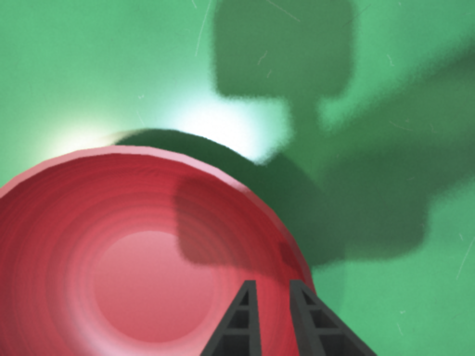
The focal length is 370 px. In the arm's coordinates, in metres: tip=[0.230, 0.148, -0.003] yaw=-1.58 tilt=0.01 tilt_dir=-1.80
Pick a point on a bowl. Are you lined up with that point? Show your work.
Bowl: pixel (137, 256)
Spot straight below the gripper: (265, 251)
Gap right in the image ≈ -0.066 m
Gap up in the image ≈ -0.008 m
Image right, in the arm's axes = (cos(yaw), sin(yaw)) = (cos(-1.58), sin(-1.58)) = (-0.009, -1.000)
Image up, in the arm's axes = (-sin(yaw), cos(yaw)) = (1.000, -0.009)
Move = gap right · image right + gap up · image up = -0.066 · (-0.009, -1.000) + (-0.008) · (1.000, -0.009) = (-0.007, 0.066) m
Target = tip + move = (0.230, 0.148) + (-0.007, 0.066) = (0.223, 0.214) m
Distance to move = √((-0.007)² + 0.066²) = 0.066 m
Lined up (within 0.02 m)? 0.066 ≥ 0.02, so no
